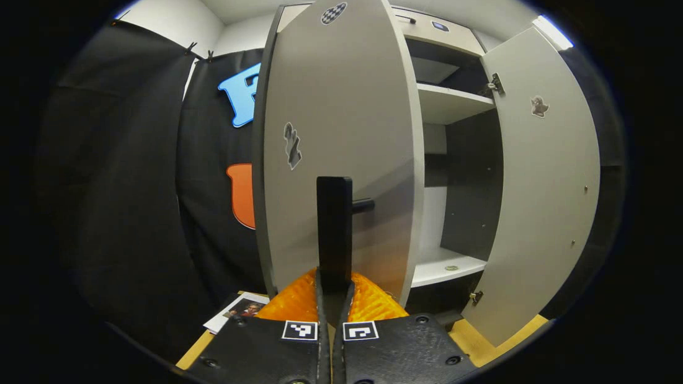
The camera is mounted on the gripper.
Input: Which is the far one, the spot at [455, 192] or the spot at [492, 129]? Answer in a sentence.
Output: Between the spot at [492, 129] and the spot at [455, 192], the one that lies farther from the camera is the spot at [455, 192].
Input: How far away does the spot at [205, 171] sit from the point where this was shot? A rough figure will do. Answer in a sentence.
Output: The estimated depth of the spot at [205, 171] from the camera is 70 cm.
Input: Give the 3D distance separating the spot at [451, 160] and the spot at [278, 113]. A rough figure will do. Answer in a sentence.
Output: The vector from the spot at [451, 160] to the spot at [278, 113] has a length of 54 cm.
Input: For this image, determine the depth of the spot at [182, 220]. A rough figure will do. Answer in a sentence.
Output: In this image, the depth of the spot at [182, 220] is roughly 68 cm.
Input: From where the camera sits, does the spot at [278, 113] lie nearer than the spot at [241, 272]? Yes or no?
Output: yes
Input: Tell me how far into the scene the spot at [451, 160] sits, measured from the camera. A rough figure will do. Answer in a sentence.
Output: The distance between the camera and the spot at [451, 160] comes out to 56 cm.
Input: How far is the spot at [455, 192] to the spot at [241, 272]? A rough figure will do. Answer in a sentence.
Output: Measured point to point, the spot at [455, 192] and the spot at [241, 272] are 94 cm apart.
